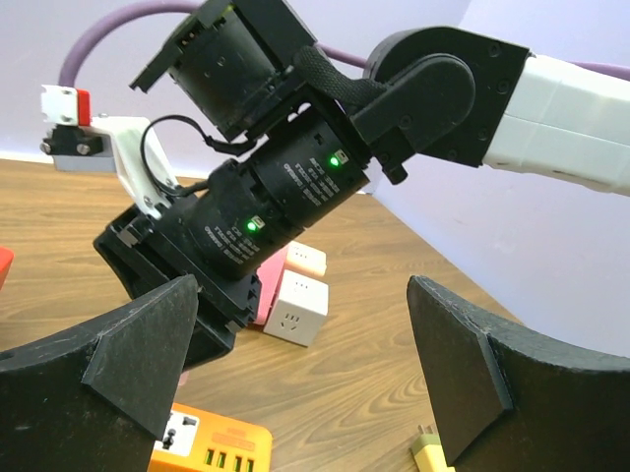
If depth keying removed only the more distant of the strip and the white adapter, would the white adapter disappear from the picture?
Yes
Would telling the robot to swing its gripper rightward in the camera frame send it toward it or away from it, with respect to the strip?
Away from it
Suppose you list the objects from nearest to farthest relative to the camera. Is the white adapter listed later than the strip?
Yes
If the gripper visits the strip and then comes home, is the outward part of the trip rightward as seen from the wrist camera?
No
